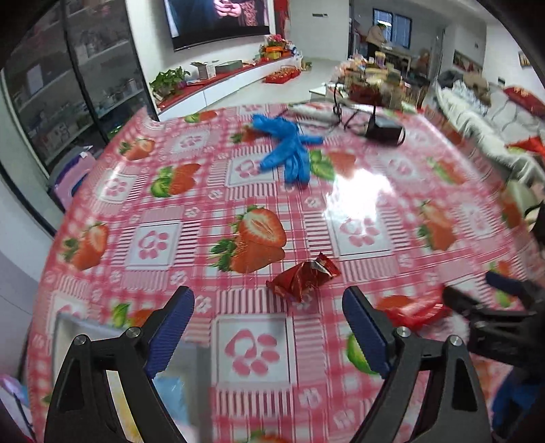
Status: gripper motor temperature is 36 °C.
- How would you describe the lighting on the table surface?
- The table is brightly lit, with glossy reflections visible on its surface.
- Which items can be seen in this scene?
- The scene shows a table with a strawberry-patterned tablecloth, a blue cloth-like item, small red packages, black gripper parts and a wall-mounted screen.
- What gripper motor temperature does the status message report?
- The reported gripper motor temperature is 36 °C.
- Let me know the depth of the crumpled red snack near (x=303, y=278). In cm, please.
- 17.2 cm
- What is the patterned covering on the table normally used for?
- Covering and protecting a table
